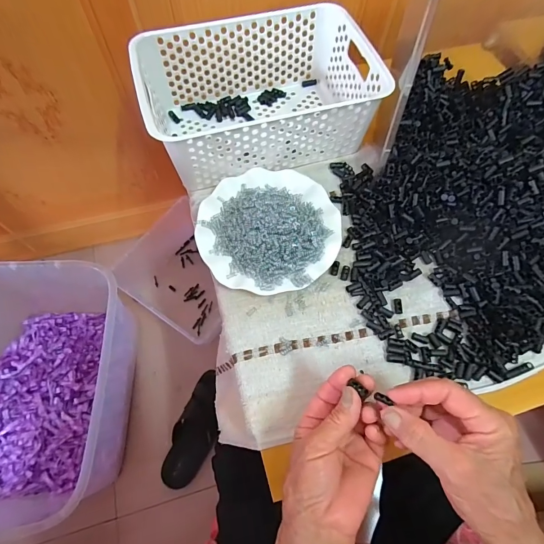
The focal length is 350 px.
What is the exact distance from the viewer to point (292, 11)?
49.8 centimetres

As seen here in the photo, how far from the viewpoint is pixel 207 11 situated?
1.819 feet

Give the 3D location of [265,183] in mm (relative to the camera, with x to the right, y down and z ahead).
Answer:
(-9, -123, 483)

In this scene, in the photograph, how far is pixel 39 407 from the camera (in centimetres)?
72.7

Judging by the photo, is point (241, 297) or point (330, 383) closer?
point (330, 383)

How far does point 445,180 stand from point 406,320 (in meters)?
0.19

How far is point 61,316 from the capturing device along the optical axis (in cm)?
88.1

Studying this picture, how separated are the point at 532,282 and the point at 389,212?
186mm

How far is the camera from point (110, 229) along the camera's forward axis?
37.92 inches

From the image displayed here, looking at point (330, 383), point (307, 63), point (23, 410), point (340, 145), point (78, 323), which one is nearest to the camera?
point (330, 383)

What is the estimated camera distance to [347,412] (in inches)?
11.57

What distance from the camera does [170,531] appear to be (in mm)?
742

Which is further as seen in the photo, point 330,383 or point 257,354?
point 257,354

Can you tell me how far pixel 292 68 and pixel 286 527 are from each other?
0.61 m

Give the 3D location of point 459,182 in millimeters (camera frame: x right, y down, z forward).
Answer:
(241, -116, 447)

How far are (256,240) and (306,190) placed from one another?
0.11m

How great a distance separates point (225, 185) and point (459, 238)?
0.32 m

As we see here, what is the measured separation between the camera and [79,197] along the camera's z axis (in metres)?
0.81

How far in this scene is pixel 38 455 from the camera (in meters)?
0.70

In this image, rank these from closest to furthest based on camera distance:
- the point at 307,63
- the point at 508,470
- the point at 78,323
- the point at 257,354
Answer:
1. the point at 508,470
2. the point at 257,354
3. the point at 307,63
4. the point at 78,323

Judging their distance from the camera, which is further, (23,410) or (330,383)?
(23,410)

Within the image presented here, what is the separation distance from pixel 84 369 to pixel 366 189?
729 millimetres

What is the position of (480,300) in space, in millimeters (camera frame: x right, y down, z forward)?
(251, 34, 416)
